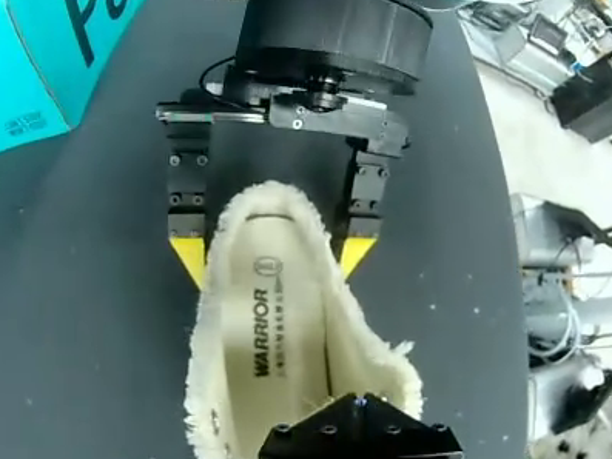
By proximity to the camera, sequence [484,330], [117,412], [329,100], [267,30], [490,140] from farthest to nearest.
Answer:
[490,140], [484,330], [117,412], [329,100], [267,30]

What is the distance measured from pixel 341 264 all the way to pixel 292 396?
0.085 m

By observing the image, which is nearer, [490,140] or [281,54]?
[281,54]

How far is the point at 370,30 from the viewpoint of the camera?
0.083 m

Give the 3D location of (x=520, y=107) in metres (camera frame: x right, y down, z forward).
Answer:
(1.196, -0.780, 1.519)

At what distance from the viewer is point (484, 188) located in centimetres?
28.6

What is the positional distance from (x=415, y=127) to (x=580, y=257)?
3.511ft

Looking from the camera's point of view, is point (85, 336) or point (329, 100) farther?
point (85, 336)

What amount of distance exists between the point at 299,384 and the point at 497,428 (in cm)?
19.7

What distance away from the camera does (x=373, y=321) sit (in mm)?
222

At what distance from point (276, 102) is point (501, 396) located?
0.951 ft

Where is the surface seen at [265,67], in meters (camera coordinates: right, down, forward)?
(-0.016, -0.059, 0.108)

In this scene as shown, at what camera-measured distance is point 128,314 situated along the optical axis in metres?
0.189

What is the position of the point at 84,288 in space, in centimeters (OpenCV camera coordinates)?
(-15.7, 3.3, 18.7)

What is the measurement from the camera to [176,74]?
24.9 cm

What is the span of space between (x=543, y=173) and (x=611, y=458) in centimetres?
189.0

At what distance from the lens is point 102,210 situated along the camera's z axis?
0.205 m

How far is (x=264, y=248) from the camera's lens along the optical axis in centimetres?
19.2

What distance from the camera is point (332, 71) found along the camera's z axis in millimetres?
100

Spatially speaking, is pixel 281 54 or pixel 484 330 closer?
pixel 281 54

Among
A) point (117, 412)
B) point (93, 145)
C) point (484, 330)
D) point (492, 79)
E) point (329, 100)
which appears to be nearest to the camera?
point (329, 100)

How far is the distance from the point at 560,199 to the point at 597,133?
0.706 metres

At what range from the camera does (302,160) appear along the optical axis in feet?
0.813
